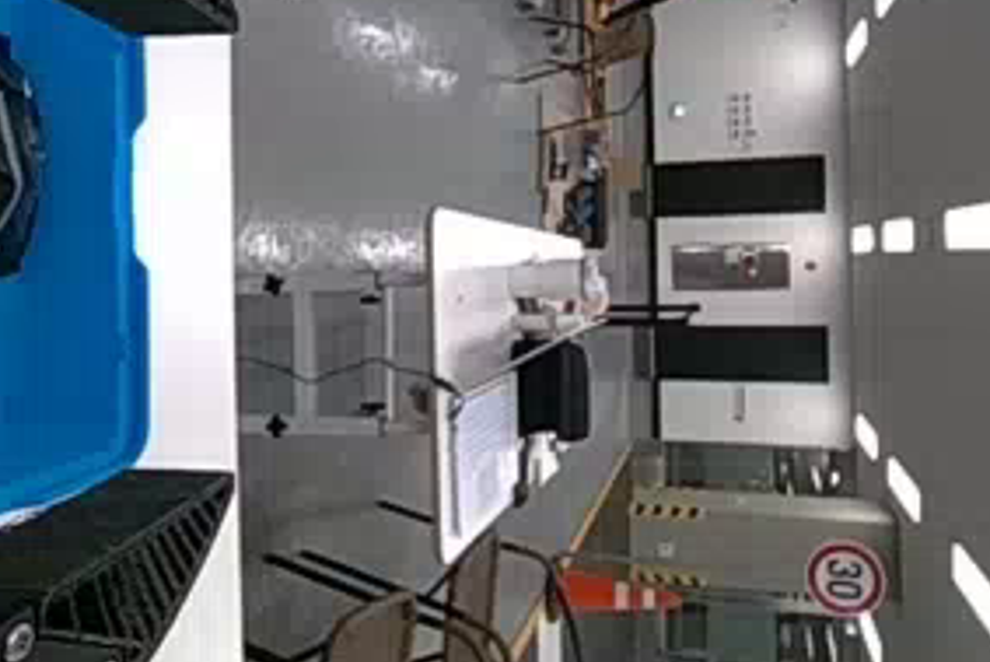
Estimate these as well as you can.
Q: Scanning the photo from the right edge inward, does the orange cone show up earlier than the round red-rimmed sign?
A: no
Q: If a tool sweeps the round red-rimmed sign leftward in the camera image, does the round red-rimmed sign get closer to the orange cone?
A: yes
